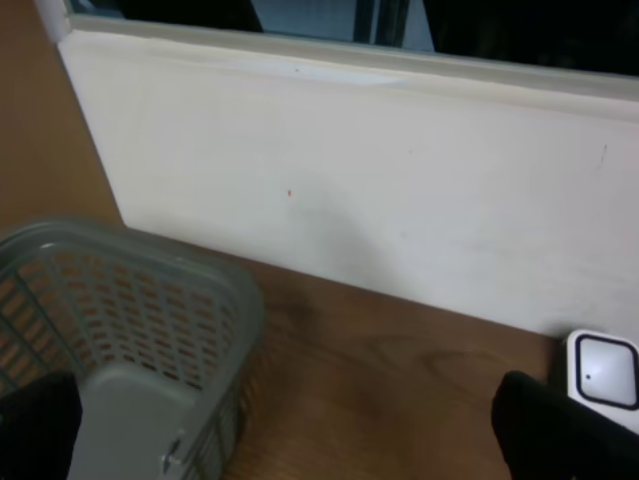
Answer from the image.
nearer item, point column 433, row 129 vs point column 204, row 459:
Point column 204, row 459.
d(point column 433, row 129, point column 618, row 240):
0.27 m.
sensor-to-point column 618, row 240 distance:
0.56 m.
